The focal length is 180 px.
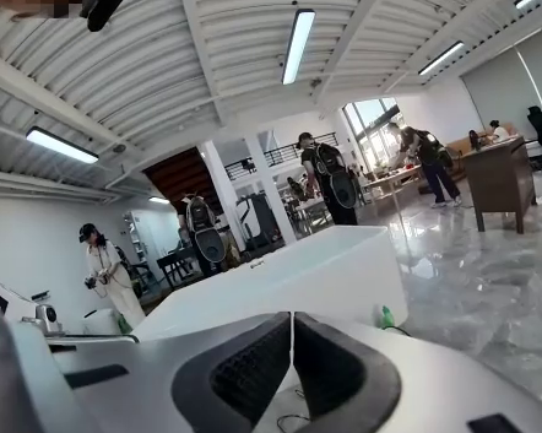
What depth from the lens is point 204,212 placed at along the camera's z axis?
2.600m

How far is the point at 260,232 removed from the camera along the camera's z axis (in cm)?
366.6

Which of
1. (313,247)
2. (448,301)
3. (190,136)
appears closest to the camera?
(448,301)

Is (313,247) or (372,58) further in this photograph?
(372,58)

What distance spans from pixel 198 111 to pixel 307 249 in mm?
2914

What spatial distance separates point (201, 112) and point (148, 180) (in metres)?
2.186

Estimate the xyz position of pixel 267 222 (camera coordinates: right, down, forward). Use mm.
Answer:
(-63, 124, 3694)

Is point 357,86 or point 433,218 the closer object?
point 433,218

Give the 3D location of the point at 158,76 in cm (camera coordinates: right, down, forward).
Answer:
(-139.9, -168.9, 180.8)

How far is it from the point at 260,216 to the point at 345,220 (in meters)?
1.915

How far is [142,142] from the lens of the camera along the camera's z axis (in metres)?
2.983

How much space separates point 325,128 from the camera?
4.972 metres

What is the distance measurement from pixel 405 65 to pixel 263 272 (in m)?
4.766

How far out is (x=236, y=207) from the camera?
3910 mm

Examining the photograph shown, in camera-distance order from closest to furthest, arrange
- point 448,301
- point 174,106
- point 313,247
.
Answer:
point 448,301, point 313,247, point 174,106

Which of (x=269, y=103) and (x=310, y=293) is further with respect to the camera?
(x=269, y=103)

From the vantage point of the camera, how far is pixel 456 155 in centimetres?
329.9

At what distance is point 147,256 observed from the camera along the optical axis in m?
4.440

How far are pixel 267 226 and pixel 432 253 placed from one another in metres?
2.823

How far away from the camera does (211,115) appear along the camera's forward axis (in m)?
3.116

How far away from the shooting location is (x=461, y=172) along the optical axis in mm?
3383

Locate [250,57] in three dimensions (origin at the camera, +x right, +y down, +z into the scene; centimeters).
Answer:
(-31.8, -211.3, 204.5)

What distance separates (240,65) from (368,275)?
286.6cm
